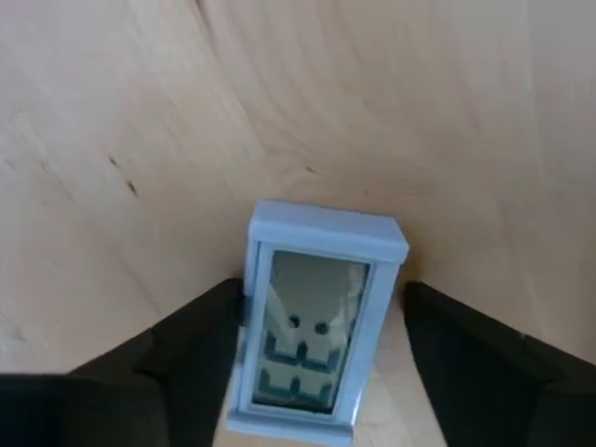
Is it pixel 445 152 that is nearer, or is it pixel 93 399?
pixel 93 399

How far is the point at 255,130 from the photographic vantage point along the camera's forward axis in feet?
0.305

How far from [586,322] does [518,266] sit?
0.027 meters

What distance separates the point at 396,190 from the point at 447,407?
0.049 metres

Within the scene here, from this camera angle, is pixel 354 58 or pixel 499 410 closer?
pixel 499 410

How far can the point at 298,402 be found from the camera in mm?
105

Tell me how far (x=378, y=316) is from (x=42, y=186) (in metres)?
0.089

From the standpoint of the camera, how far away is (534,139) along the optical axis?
0.303 ft

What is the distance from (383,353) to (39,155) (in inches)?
4.14

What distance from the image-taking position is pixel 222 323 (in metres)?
0.085

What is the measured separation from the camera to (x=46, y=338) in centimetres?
11.7

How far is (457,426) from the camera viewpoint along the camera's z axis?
79 millimetres

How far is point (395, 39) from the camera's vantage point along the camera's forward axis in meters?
0.085

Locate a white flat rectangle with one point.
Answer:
(318,325)

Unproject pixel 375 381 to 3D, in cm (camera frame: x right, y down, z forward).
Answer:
(2.3, 4.7, 12.0)

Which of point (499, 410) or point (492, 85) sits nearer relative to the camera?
point (499, 410)

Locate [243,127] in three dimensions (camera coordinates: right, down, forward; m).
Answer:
(-0.013, -0.022, 0.093)

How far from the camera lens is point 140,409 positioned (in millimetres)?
50
